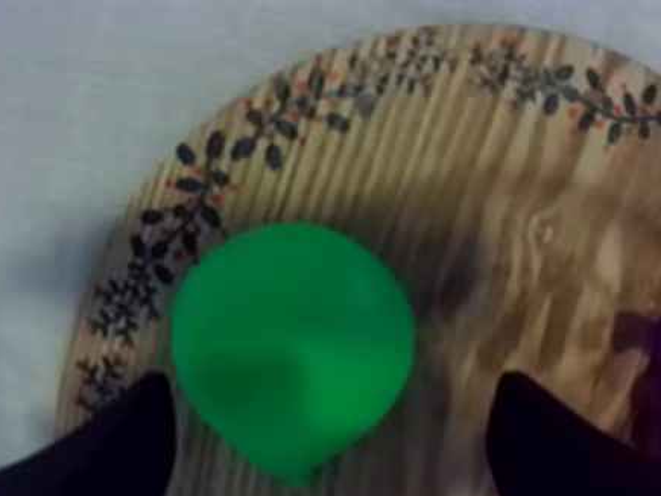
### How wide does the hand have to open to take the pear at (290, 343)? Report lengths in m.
Probably around 0.07 m.

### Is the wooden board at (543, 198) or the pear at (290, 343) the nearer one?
That would be the pear.

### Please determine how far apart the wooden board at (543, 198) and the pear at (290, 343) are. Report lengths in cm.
Close to 11 cm.

